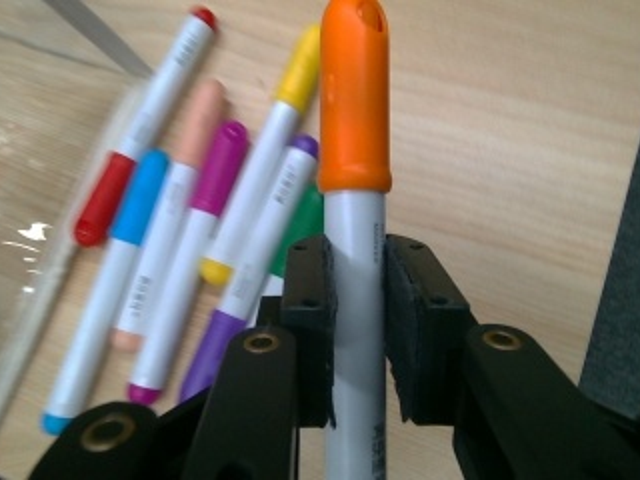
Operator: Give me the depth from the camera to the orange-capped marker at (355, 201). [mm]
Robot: 100 mm.
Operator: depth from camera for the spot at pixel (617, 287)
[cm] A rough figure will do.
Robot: 80 cm.
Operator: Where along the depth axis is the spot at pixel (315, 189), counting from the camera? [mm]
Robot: 197 mm.
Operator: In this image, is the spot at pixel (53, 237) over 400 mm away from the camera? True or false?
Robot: False.
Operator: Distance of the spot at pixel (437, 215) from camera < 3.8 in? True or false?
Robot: False.
